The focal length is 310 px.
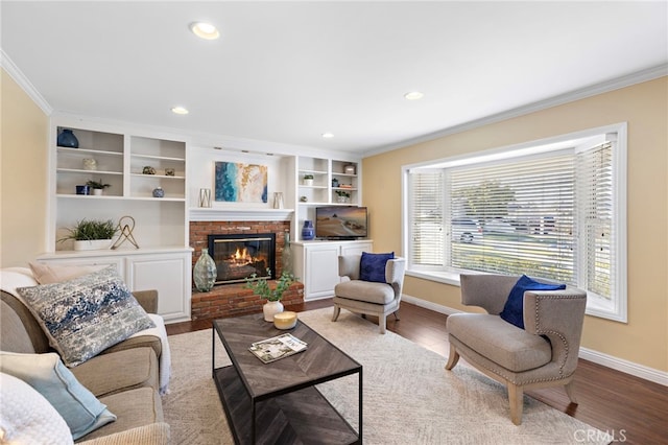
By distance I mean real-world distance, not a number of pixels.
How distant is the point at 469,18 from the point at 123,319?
2.74 m

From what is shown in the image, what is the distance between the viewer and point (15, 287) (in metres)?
1.72

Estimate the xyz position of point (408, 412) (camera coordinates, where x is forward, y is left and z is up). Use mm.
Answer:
(2010, -485, -1232)

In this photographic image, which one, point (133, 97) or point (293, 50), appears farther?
point (133, 97)

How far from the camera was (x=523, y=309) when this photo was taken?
2129mm

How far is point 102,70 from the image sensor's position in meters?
2.40

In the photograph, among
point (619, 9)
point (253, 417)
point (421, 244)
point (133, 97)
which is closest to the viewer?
point (253, 417)

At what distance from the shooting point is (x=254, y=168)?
481cm

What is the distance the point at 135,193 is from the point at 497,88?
4.29 m

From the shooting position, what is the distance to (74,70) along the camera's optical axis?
240cm

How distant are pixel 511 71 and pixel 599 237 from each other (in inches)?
68.1

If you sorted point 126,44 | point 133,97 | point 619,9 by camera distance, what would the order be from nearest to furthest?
point 619,9, point 126,44, point 133,97

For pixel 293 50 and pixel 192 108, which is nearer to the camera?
pixel 293 50

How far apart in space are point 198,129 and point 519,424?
4.31m

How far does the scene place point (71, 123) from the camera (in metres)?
3.40

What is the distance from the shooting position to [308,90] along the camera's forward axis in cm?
275

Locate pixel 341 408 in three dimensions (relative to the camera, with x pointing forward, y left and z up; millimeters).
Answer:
(2037, -52, -1228)

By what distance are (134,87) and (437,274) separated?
409 cm

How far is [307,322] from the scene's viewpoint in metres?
3.71

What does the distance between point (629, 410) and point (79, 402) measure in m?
3.07

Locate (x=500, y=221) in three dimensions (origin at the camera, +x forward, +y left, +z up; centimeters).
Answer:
(378, -203, 1)

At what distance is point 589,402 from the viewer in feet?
6.95

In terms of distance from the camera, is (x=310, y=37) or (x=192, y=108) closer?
(x=310, y=37)
